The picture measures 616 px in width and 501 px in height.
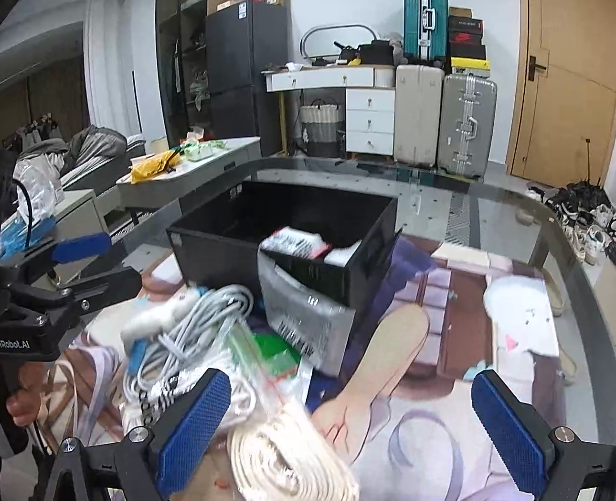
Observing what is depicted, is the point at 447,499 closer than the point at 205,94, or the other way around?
the point at 447,499

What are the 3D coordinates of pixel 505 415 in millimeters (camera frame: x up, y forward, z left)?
(-49, 64, -59)

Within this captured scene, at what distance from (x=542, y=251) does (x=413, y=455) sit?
0.363m

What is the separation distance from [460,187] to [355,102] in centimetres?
160.9

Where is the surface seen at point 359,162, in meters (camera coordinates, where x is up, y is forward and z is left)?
(0.194, 0.616, -0.107)

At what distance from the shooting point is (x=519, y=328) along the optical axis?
0.658 ft

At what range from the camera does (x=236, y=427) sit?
0.142 m

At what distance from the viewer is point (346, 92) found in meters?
1.845

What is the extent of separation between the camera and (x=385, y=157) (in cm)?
200.3

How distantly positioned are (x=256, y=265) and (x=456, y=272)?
0.656ft

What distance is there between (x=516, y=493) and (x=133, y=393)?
273 mm

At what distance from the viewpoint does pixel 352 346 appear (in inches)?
8.24

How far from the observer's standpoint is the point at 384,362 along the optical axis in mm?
194

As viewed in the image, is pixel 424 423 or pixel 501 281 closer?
pixel 424 423

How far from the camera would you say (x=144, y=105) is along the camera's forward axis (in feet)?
8.754

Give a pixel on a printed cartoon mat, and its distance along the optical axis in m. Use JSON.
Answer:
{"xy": [457, 323], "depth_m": 0.216}

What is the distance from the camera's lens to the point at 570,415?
128 millimetres

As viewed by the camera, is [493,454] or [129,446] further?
[493,454]
